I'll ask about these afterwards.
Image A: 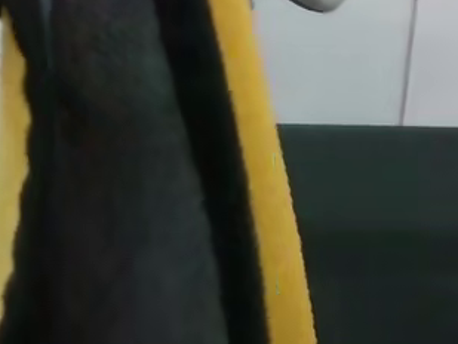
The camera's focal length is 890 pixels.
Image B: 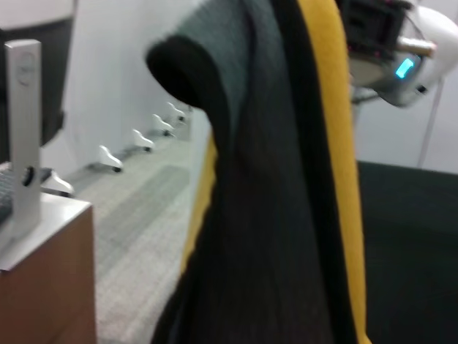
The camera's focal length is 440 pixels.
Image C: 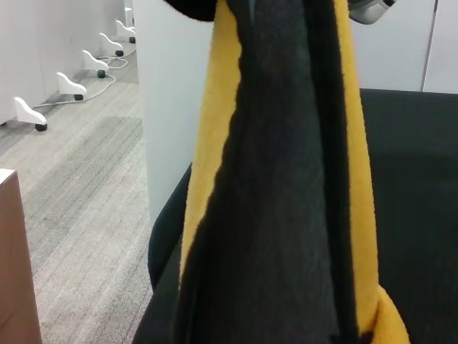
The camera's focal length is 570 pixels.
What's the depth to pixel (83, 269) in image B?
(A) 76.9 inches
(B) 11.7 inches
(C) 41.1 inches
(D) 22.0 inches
C
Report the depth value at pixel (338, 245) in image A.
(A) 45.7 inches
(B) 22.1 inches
B
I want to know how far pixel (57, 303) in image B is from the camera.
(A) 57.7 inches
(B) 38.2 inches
B
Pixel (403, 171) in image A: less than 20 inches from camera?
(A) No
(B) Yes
A
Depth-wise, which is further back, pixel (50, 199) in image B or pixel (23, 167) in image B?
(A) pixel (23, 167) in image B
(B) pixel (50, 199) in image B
B
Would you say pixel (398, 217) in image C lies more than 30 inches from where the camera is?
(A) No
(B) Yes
A
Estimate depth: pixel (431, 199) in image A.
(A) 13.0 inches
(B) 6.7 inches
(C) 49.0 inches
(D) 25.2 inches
D
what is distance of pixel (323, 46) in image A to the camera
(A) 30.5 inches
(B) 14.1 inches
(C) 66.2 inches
A
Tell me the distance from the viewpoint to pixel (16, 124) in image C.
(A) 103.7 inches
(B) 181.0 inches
A
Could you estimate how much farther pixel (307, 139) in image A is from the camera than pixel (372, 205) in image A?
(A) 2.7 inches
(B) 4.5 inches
B
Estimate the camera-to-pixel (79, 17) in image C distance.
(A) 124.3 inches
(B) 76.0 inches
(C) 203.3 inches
A
